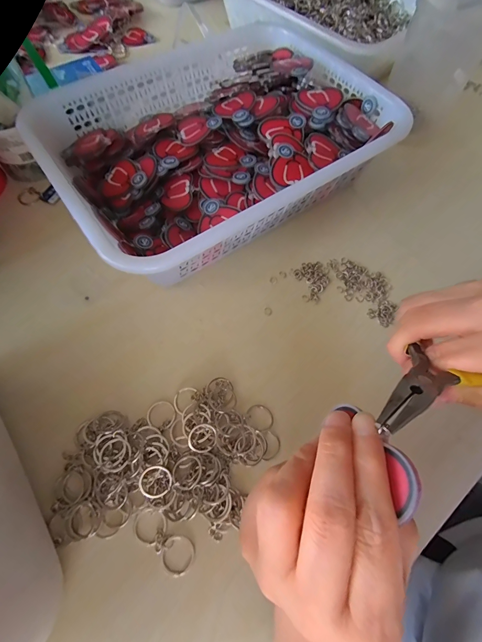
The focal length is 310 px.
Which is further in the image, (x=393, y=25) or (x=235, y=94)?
(x=393, y=25)

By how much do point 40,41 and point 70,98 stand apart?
0.321 metres

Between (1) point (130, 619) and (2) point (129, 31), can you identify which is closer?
(1) point (130, 619)

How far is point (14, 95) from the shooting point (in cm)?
33.2

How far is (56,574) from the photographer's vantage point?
205 mm

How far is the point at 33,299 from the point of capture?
310mm

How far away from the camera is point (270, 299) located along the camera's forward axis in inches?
12.65

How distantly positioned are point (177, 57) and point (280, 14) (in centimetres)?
17.0

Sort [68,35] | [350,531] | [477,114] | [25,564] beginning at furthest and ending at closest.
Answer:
[68,35] → [477,114] → [25,564] → [350,531]

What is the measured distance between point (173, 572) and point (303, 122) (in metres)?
0.435

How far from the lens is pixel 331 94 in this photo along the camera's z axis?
13.65 inches

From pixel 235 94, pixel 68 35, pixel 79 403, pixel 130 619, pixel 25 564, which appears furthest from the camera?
pixel 68 35

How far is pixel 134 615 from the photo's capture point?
21.5cm

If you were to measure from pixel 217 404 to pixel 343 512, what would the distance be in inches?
6.58

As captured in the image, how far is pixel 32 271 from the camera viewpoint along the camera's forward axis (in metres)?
0.322

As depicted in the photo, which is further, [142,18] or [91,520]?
[142,18]

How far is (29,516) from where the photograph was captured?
20.9cm

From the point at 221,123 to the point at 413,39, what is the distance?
271mm

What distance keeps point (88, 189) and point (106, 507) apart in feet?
0.972

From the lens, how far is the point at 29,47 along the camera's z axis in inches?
13.86

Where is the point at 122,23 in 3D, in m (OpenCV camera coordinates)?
(-0.205, -0.513, 0.528)

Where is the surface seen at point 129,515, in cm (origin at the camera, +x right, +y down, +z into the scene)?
(-8.5, 14.9, 23.5)

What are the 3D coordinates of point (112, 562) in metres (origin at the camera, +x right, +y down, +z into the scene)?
(-0.094, 0.177, 0.224)
